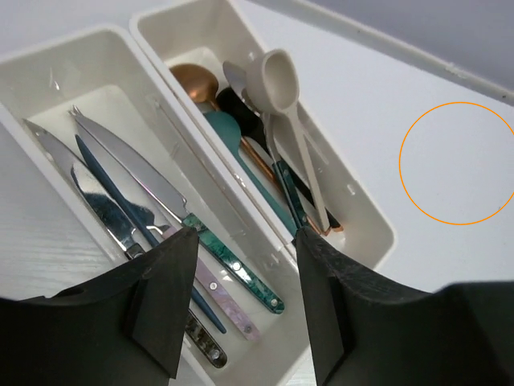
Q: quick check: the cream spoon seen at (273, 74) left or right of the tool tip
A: right
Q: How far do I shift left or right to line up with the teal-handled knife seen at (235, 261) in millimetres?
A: 14 millimetres left
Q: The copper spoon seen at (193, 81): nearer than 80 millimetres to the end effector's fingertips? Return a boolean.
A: false
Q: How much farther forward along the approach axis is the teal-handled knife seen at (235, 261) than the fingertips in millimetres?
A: 43 millimetres
